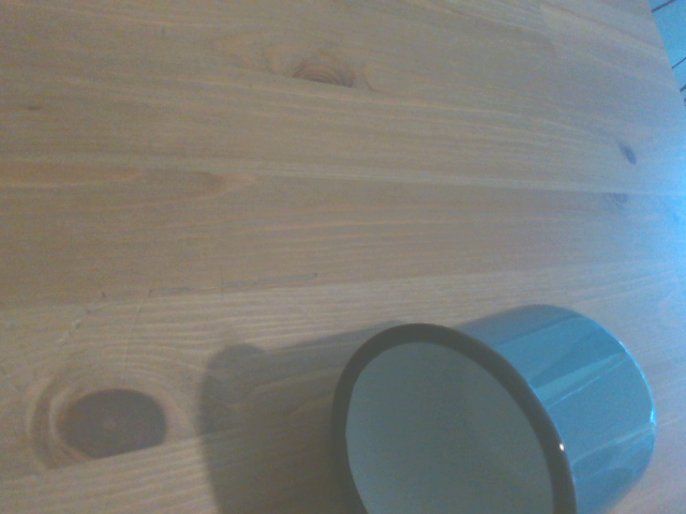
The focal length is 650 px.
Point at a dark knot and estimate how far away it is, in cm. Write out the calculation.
Position in the image: (109, 422)
Opposite edges: (59, 433), (163, 410)
Size in the image = sqrt((163 - 59)^2 + (433 - 410)^2) = 107 px
Actual size ≈ 3.1 cm
Distance from the camera = focal length * actual size / size in the image = 650 * 3.1 / 107 = 18.8 cm
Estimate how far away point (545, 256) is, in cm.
36.2
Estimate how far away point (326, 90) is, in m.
0.294
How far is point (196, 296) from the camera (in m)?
0.225
